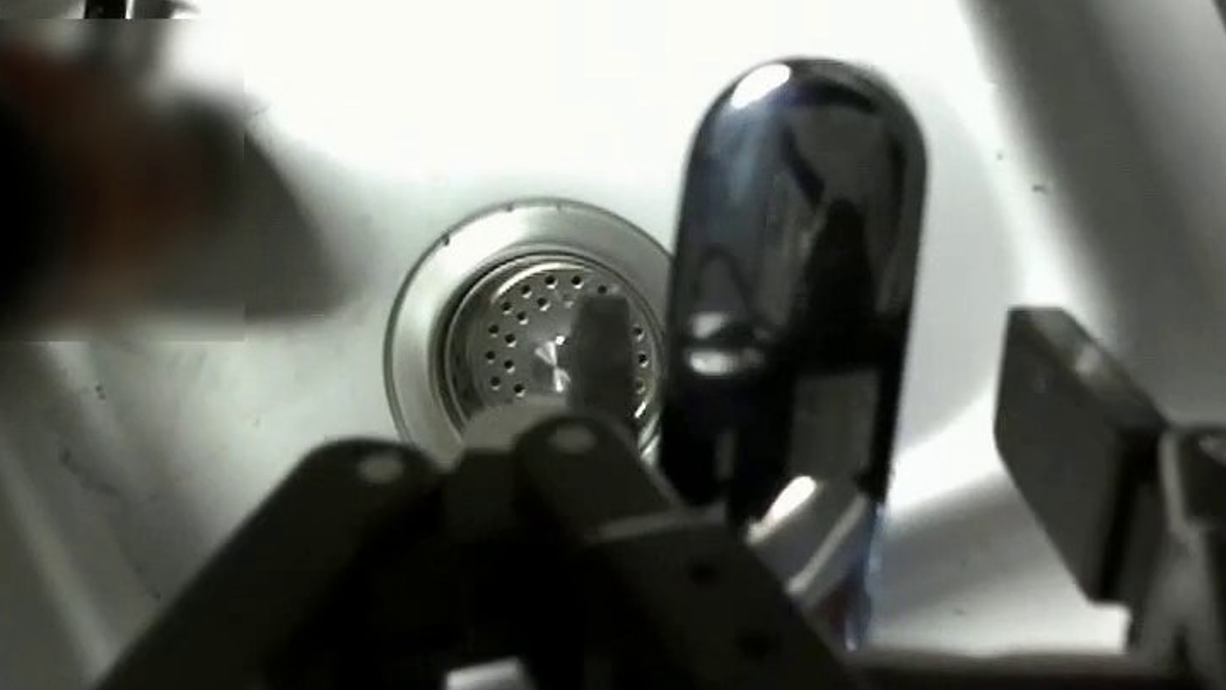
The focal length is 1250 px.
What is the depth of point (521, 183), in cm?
46.0
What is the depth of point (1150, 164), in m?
0.377
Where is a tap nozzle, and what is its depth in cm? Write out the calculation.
Location: (806, 224)
Edge pixels: (767, 508), (817, 60)
Size in the image = √((817 − 767)² + (508 − 60)²) = 451 px
True size ≈ 5.2 cm
Depth = focal length × true size ÷ size in the image = 1250 × 5.2 ÷ 451 = 14.4 cm
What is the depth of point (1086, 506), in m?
0.140
